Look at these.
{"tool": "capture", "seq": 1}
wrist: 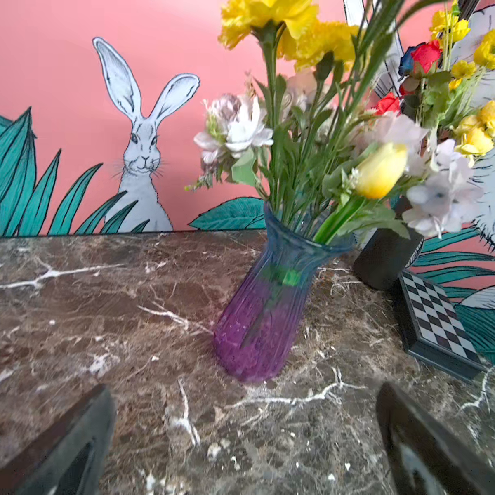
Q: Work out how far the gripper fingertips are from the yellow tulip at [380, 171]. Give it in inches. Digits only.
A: 7.6
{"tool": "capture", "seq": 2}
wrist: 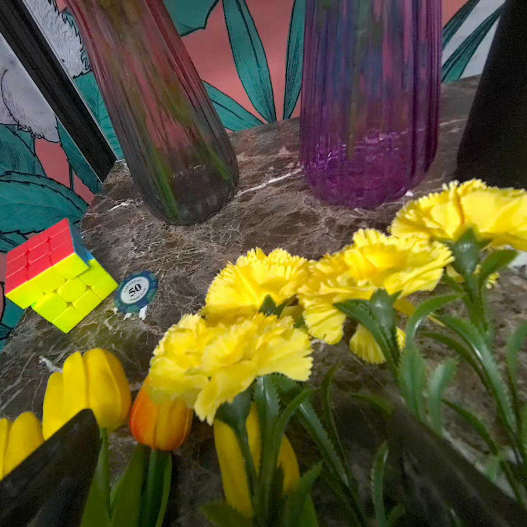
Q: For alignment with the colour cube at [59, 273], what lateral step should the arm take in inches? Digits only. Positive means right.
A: -5.3
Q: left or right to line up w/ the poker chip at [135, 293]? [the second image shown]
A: left
